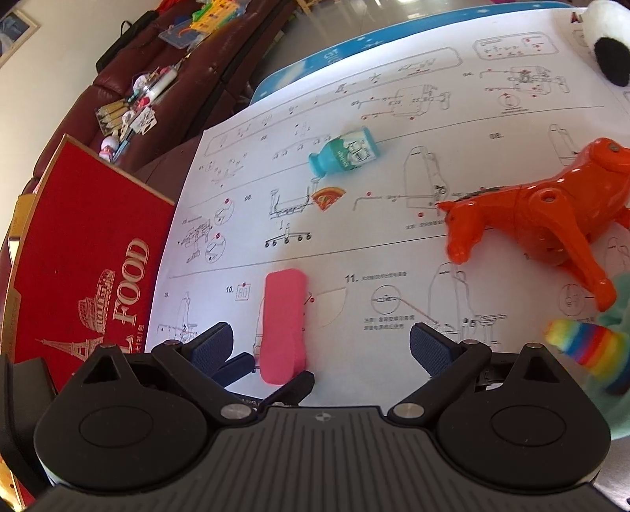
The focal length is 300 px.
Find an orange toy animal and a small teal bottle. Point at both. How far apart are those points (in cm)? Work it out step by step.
Orange toy animal: pixel (554, 217), depth ≈ 11.2 cm
Small teal bottle: pixel (351, 150), depth ≈ 24.2 cm
Gap in the image plane ≈ 11.5 cm
Depth gap = 24.2 - 11.2 = 13.0 cm
Distance = √(gap in the image plane² + depth gap²) = √(11.5² + 13.0²) = 17.4 cm
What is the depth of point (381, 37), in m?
0.35
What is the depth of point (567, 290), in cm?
14.0
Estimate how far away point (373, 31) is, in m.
0.37
